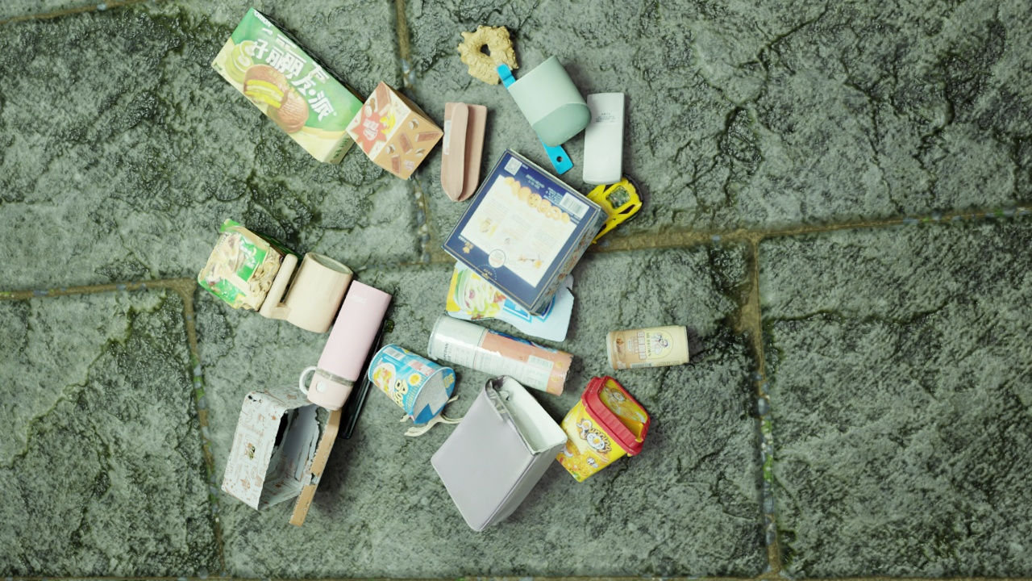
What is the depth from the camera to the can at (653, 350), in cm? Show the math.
Edge pixels: (607, 351), (687, 343)
Real size across the line of sight ≈ 12.0 cm
Size in pixels = √((687 − 607)² + (351 − 343)²) = 80 px
Focal length ≈ 740 px
Distance from the camera = focal length × real size / size in pixels = 740 × 12.0 / 80 = 111.0 cm
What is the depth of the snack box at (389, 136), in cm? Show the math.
Edge pixels: (361, 106), (425, 157)
Real size across the line of sight ≈ 12.2 cm
Size in pixels = √((425 − 361)² + (157 − 106)²) = 82 px
Distance from the camera = focal length × real size / size in pixels = 740 × 12.2 / 82 = 110.1 cm
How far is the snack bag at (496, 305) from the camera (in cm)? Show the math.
Edge pixels: (449, 285), (572, 310)
Real size across the line of sight ≈ 19.1 cm
Size in pixels = √((572 − 449)² + (310 − 285)²) = 126 px
Distance from the camera = focal length × real size / size in pixels = 740 × 19.1 / 126 = 112.2 cm
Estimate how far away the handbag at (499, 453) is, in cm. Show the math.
Edge pixels: (536, 399), (455, 507)
Real size across the line of sight ≈ 20.1 cm
Size in pixels = √((536 − 455)² + (507 − 399)²) = 135 px
Distance from the camera = focal length × real size / size in pixels = 740 × 20.1 / 135 = 110.2 cm
